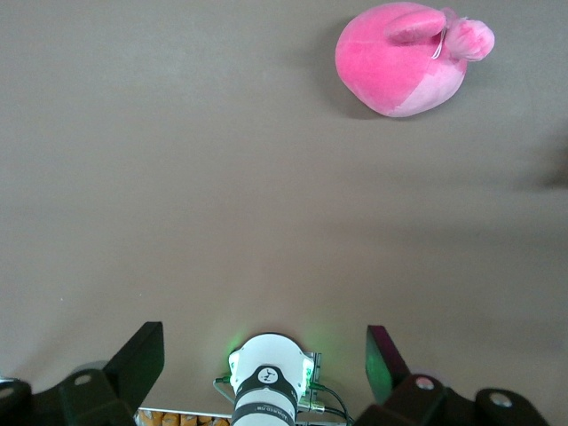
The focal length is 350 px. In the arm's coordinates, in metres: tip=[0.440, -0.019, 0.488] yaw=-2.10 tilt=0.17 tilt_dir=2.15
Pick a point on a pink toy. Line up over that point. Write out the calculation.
Pink toy: pixel (403, 53)
Where the gripper would land: (300, 188)
Offset right in the image ≈ 0.134 m
Offset up in the image ≈ 0.191 m
Image right, in the arm's axes = (cos(yaw), sin(yaw)) = (cos(-2.10), sin(-2.10)) = (-0.505, -0.863)
Image up, in the arm's axes = (-sin(yaw), cos(yaw)) = (0.863, -0.505)
Move = offset right · image right + offset up · image up = 0.134 · (-0.505, -0.863) + 0.191 · (0.863, -0.505) = (0.097, -0.212) m
New position = tip + move = (0.440, -0.019) + (0.097, -0.212) = (0.537, -0.231) m
Length of the move = √(0.097² + (-0.212)²) = 0.233 m
Already lined up (within 0.02 m)? 0.233 ≥ 0.02, so no
